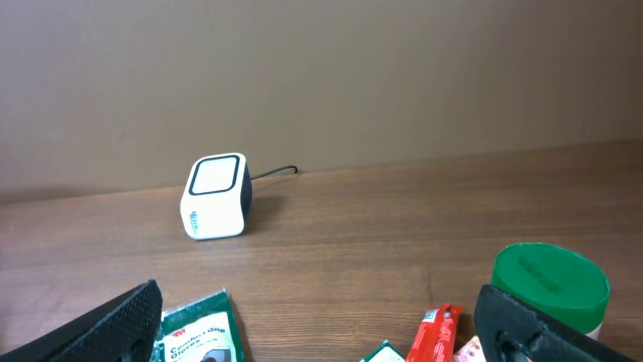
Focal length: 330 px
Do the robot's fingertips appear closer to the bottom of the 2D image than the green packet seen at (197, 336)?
No.
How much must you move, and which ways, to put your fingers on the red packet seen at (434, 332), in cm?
Estimate: 9.2 centimetres to the right, 14.7 centimetres down and 11.4 centimetres forward.
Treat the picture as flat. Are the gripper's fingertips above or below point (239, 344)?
In the picture, the gripper's fingertips are above point (239, 344).
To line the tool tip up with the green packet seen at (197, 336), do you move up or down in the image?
That's a move down.
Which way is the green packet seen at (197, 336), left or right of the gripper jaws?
Easy: left.
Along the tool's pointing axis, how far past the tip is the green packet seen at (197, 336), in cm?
13.5 centimetres or so.
